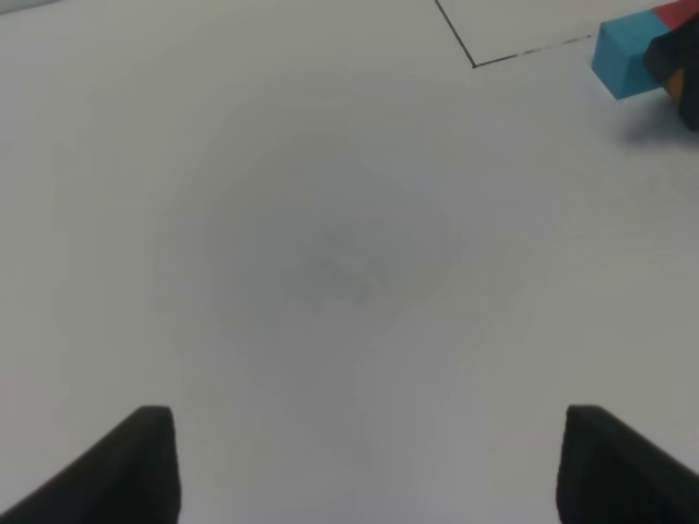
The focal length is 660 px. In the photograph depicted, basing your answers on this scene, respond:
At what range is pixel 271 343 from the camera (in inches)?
13.89

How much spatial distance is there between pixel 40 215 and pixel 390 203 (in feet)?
0.72

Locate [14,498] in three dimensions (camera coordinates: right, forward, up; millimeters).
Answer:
(-161, 316, -110)

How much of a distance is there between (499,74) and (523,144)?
7.1 centimetres

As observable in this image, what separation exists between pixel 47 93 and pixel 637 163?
41.3 cm

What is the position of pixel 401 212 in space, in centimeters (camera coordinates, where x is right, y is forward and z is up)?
(2.8, 40.2, 3.3)

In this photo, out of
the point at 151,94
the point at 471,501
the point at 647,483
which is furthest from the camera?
the point at 151,94

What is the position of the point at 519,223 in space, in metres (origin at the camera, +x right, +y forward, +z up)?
(0.096, 0.389, 0.025)

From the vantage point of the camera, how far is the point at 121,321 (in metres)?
0.37

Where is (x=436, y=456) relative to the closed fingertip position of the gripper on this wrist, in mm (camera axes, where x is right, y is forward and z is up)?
(34, 185, -59)

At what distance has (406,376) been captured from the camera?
1.100 ft

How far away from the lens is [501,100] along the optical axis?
45.4cm

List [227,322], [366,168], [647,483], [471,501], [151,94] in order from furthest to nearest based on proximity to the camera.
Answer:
[151,94], [366,168], [227,322], [471,501], [647,483]

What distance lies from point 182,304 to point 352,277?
3.78 inches

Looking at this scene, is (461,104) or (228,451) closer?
(228,451)

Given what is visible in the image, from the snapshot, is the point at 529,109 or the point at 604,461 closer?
the point at 604,461

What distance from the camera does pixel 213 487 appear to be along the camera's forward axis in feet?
0.37

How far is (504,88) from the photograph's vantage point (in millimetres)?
460

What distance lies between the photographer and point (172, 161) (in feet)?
1.45

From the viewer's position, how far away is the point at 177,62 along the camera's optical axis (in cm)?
50.3

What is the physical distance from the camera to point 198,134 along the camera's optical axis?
0.46 metres

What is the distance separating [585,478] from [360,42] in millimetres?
444

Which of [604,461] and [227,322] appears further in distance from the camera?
[227,322]

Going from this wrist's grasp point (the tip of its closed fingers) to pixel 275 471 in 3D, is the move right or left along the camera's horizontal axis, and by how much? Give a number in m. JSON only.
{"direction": "left", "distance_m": 0.041}

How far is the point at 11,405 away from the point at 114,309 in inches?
2.75

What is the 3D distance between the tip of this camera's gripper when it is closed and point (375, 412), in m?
0.20

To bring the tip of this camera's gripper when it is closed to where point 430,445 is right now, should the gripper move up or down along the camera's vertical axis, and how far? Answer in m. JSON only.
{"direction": "down", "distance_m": 0.054}
